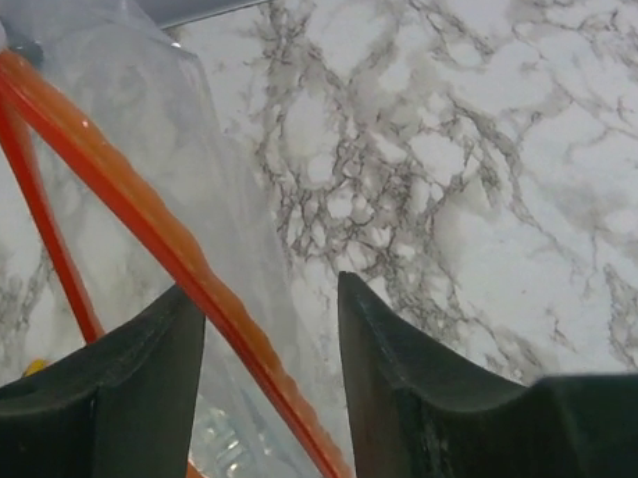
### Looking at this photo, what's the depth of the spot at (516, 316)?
about 0.404 meters

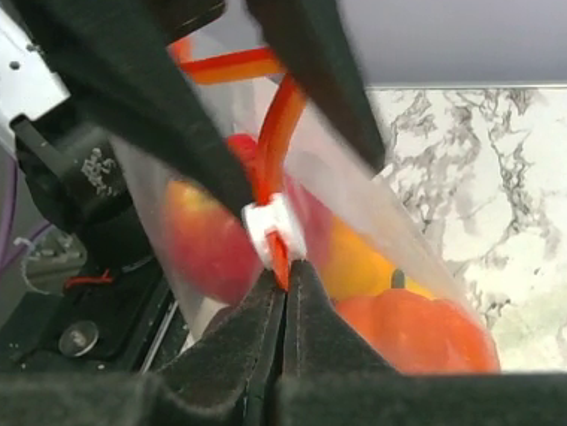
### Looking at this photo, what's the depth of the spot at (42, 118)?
about 0.388 meters

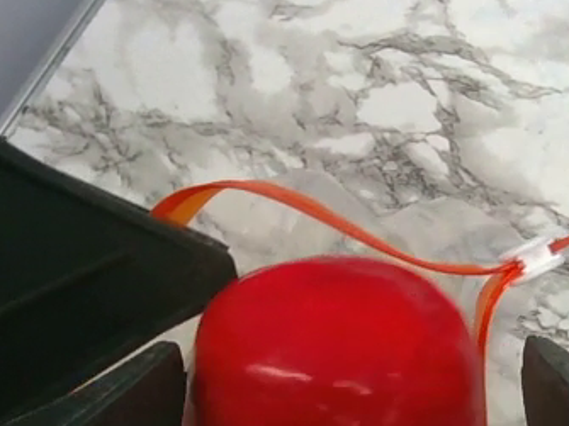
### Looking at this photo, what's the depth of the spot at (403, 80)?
about 0.462 meters

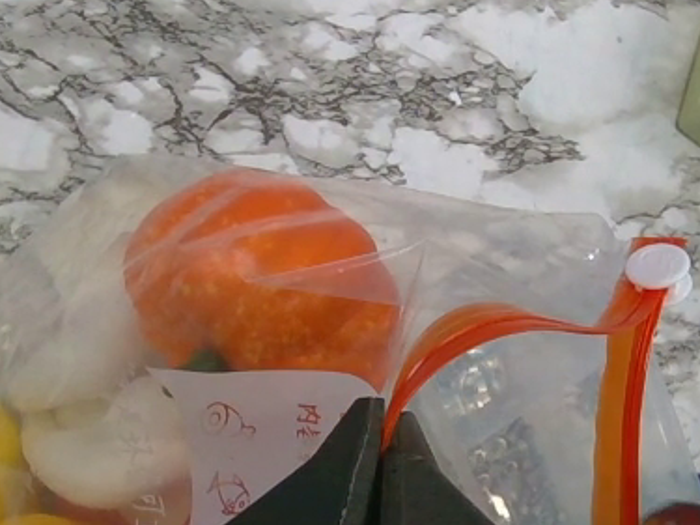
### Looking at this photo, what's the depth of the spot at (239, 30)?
about 0.358 meters

